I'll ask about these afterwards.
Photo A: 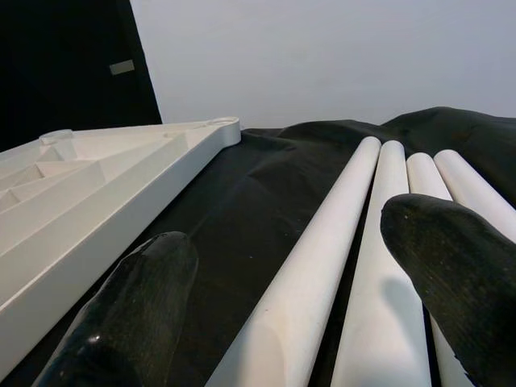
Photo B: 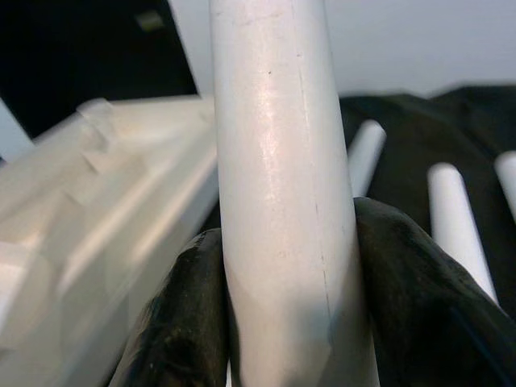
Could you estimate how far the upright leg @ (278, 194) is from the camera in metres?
~0.073 m
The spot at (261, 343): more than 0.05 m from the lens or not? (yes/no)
yes
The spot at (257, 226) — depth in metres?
~0.072 m
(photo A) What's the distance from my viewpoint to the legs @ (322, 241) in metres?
~0.172 m
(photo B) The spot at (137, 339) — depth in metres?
~0.057 m
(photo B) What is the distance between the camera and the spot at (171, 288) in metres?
~0.064 m
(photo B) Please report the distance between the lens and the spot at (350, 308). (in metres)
~0.069 m
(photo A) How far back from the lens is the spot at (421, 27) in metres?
~0.480 m
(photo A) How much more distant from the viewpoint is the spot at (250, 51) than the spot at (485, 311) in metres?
~0.514 m
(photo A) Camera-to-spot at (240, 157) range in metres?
~0.385 m
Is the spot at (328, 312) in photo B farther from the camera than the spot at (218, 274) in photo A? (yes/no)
no
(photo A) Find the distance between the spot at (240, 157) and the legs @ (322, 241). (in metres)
~0.230 m
